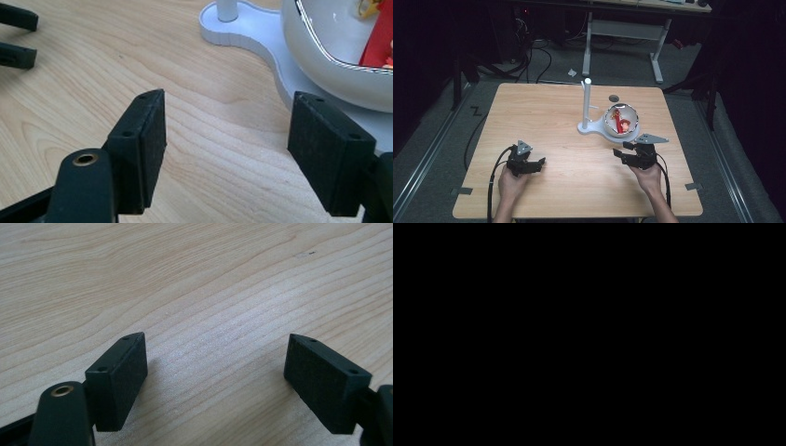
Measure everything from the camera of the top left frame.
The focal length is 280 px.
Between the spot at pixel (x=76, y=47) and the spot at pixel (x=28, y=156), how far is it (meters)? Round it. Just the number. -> 0.13
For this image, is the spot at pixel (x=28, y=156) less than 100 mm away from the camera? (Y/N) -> N
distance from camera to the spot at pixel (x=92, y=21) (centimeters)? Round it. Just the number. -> 33
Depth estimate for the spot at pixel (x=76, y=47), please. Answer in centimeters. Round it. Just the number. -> 31
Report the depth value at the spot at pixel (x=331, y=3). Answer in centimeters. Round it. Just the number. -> 21
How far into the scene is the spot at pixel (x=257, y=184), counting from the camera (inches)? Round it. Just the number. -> 7
